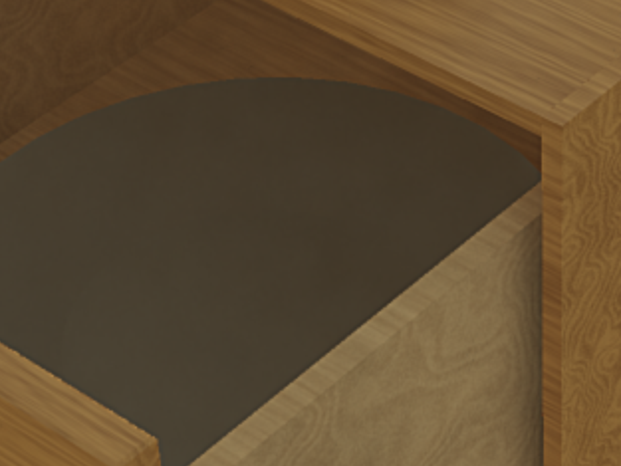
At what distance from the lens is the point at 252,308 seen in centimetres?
79.2

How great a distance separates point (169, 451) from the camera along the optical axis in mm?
747

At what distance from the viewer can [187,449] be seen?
0.747 m

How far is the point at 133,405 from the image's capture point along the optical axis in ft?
2.502

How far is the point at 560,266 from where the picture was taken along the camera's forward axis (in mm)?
636
